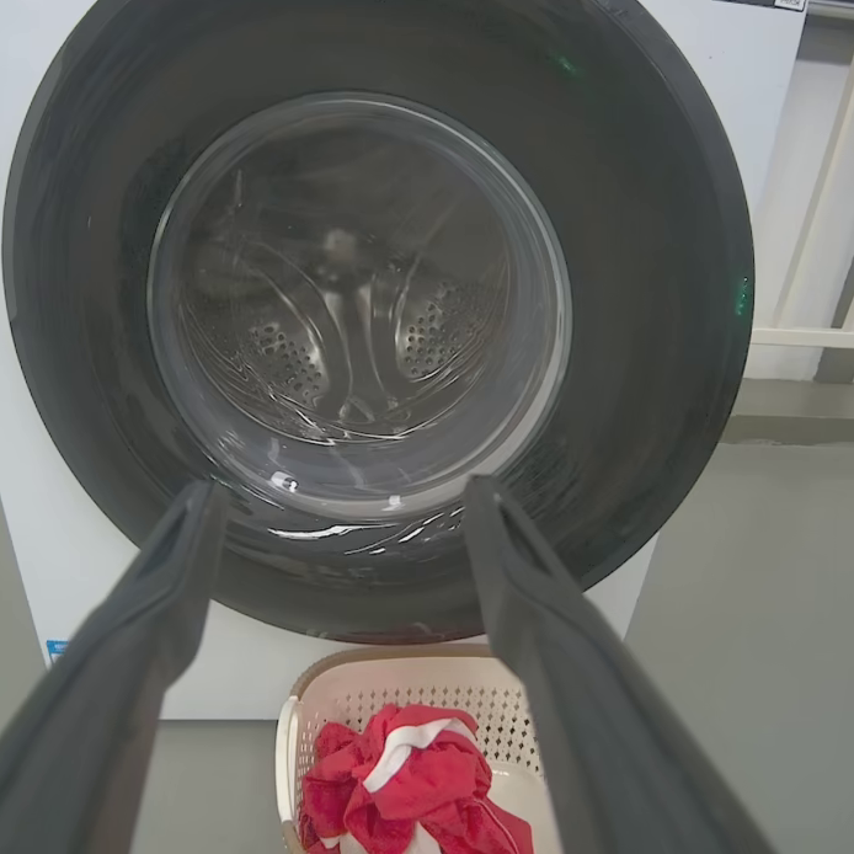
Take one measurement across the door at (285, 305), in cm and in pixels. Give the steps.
Real span: about 48.8 cm
Opposite edges: (6, 305), (752, 305)
Span in pixels = 752 - 6 = 746 px
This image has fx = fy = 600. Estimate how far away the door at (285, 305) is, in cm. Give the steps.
Depth = focal length * real span / span in pixels = 600 * 48.8 / 746 = 39.2 cm
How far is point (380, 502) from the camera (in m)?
0.526
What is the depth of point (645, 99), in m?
0.314
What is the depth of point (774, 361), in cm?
161.3
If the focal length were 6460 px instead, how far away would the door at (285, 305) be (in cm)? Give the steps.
Depth = focal length * real span / span in pixels = 6460 * 48.8 / 746 = 422.6 cm
